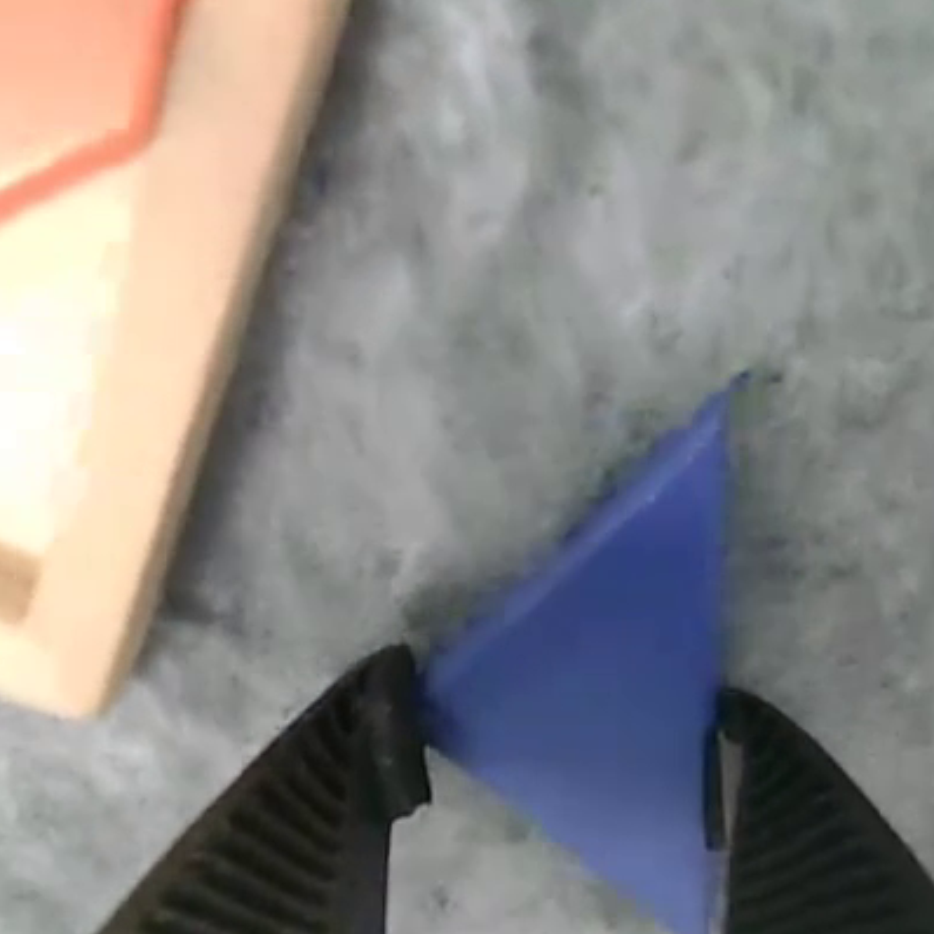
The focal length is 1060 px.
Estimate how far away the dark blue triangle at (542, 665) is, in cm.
11.5
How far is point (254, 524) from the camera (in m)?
0.116
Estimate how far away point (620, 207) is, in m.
0.101
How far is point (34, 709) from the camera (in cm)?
12.7
